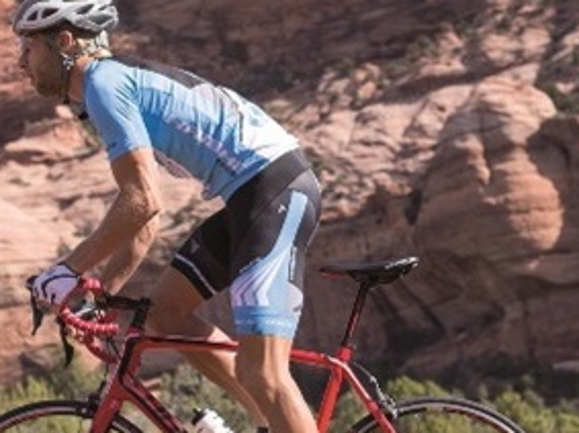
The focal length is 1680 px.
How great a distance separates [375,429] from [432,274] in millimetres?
69118

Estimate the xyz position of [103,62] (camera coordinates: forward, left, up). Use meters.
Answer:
(4.79, 0.53, 0.44)

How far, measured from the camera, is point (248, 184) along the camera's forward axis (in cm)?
483

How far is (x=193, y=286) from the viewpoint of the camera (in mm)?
4962

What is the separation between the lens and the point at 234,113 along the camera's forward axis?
4.87 m

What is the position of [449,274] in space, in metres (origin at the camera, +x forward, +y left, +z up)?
(73.50, -6.93, -2.54)

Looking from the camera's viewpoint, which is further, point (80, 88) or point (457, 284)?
point (457, 284)

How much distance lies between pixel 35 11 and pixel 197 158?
64cm

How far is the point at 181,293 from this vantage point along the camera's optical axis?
498 centimetres

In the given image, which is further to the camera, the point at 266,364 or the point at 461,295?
the point at 461,295

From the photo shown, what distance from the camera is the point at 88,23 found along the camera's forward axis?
489 centimetres

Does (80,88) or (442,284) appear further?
(442,284)

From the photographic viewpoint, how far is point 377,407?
202 inches

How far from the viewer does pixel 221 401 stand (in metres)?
40.2

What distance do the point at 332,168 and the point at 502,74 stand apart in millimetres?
9381

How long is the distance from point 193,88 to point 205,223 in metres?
0.41

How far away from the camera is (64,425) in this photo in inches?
210

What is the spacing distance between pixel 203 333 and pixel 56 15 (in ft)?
3.38

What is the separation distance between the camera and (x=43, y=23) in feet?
15.8

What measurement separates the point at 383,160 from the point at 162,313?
72.4 m

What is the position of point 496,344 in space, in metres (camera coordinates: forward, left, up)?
(72.05, -8.80, -5.46)
